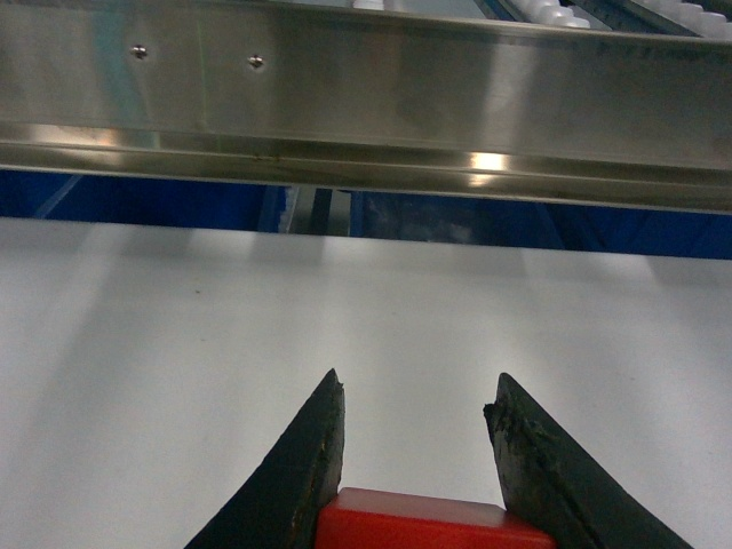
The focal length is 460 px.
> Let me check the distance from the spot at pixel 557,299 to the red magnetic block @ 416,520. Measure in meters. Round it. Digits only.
0.32
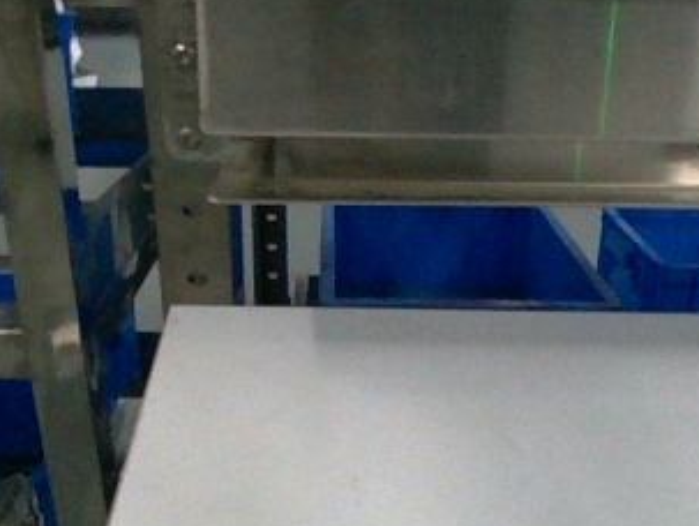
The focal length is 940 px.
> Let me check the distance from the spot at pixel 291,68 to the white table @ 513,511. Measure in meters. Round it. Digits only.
0.21
